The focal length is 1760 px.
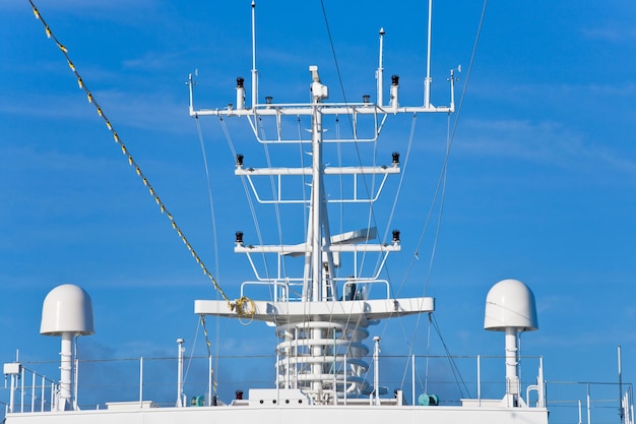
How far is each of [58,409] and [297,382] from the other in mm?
5896

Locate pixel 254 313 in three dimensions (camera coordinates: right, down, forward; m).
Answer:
(-1.62, 2.60, 45.16)

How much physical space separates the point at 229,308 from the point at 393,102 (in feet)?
25.1

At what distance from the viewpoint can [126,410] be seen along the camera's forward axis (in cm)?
4125

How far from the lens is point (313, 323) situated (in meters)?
45.2

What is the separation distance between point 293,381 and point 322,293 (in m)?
2.76

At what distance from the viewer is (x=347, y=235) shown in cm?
4891

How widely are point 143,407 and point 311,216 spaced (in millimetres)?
8073

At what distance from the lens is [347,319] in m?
45.4

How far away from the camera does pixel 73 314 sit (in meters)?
43.2

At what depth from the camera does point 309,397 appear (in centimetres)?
4241

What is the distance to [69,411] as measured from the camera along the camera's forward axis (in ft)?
137

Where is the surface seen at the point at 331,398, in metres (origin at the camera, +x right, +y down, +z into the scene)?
(0.34, 4.67, 44.38)

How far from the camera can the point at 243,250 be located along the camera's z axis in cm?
4741

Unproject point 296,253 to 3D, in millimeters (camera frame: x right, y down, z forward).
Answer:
(-601, 1147, 48594)

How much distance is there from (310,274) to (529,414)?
8.44 meters

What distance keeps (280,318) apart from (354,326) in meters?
1.91

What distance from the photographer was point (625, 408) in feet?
140

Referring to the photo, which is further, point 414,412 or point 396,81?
point 396,81
